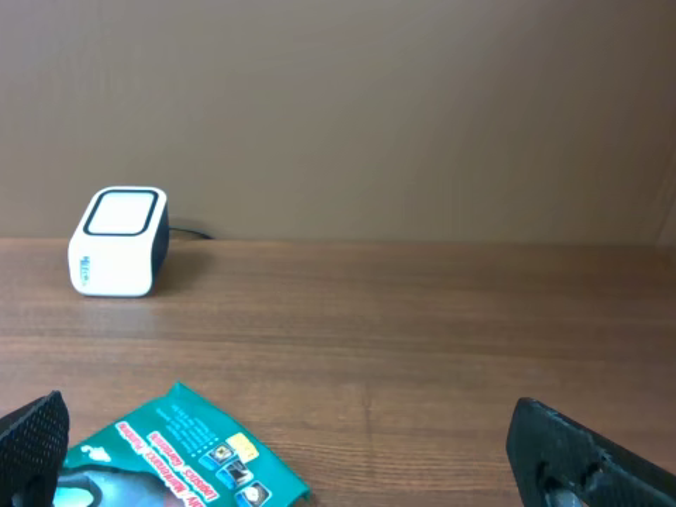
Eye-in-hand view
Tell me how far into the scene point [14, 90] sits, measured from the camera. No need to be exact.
20 in
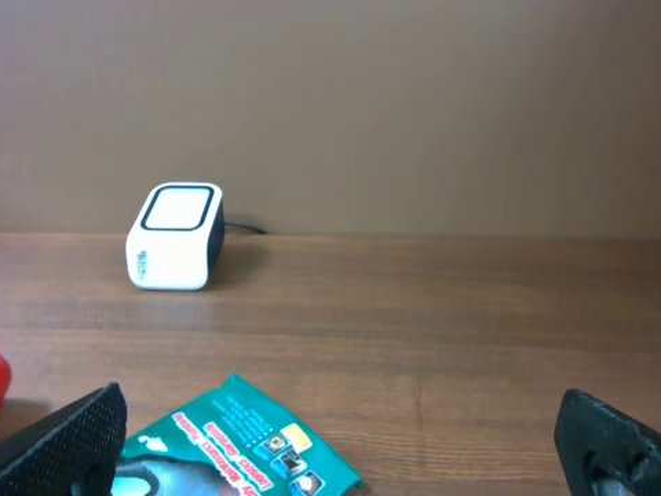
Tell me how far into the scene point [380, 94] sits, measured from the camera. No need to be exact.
22 in
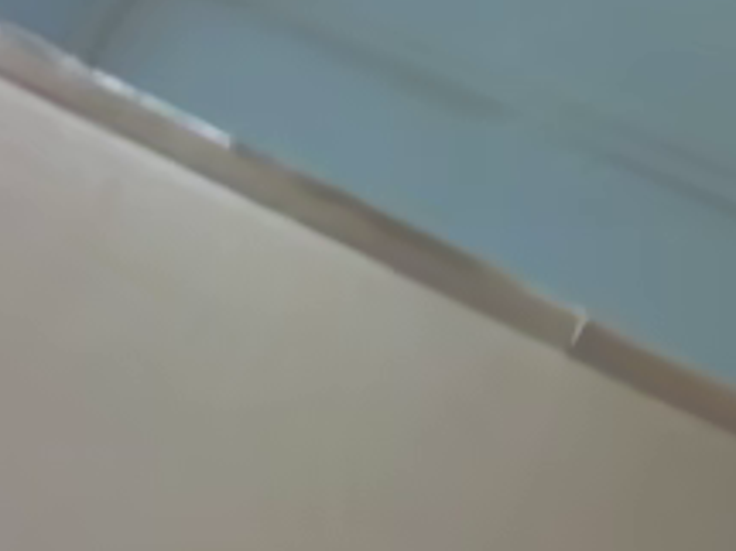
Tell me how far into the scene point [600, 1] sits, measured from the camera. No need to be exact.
108 in
